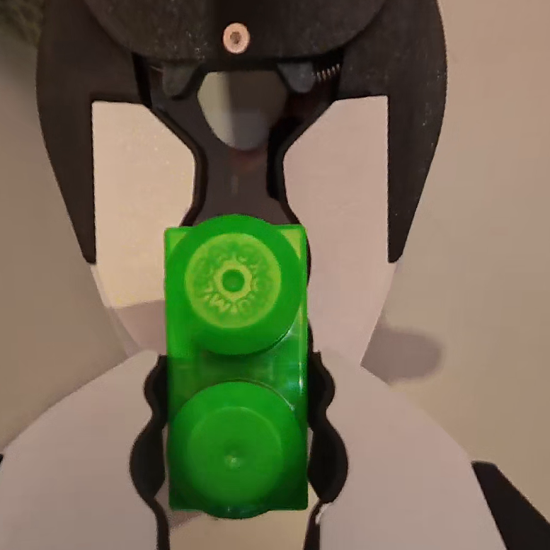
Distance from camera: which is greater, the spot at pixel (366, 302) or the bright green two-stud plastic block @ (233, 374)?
the spot at pixel (366, 302)

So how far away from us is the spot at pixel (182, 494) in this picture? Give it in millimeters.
about 107 mm

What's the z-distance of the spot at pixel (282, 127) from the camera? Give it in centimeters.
about 17.9 cm

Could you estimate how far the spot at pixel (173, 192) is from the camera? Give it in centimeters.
about 15.4 cm

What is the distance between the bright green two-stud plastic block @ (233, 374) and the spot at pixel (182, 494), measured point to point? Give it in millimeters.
about 27 mm

